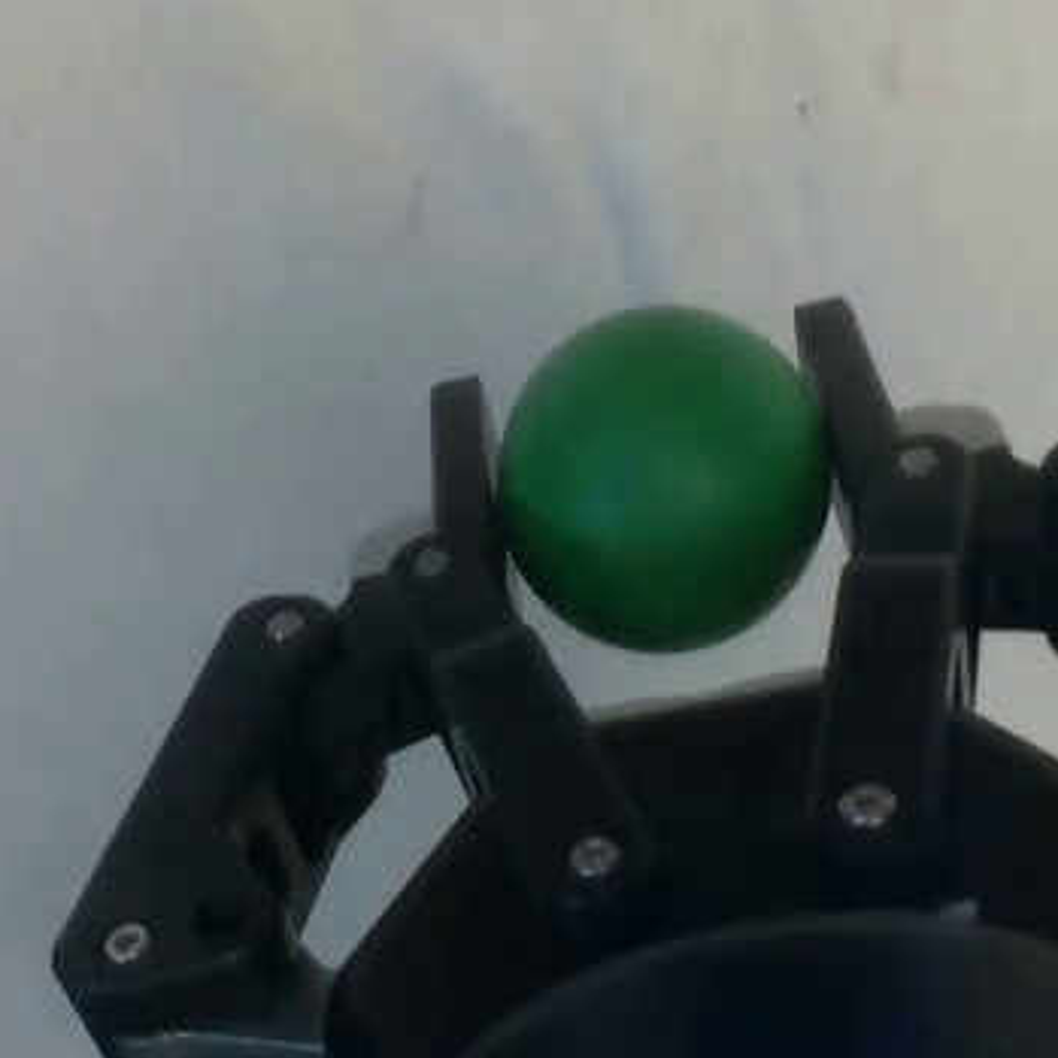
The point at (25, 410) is 0.0in above the table.
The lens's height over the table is 14.1in.
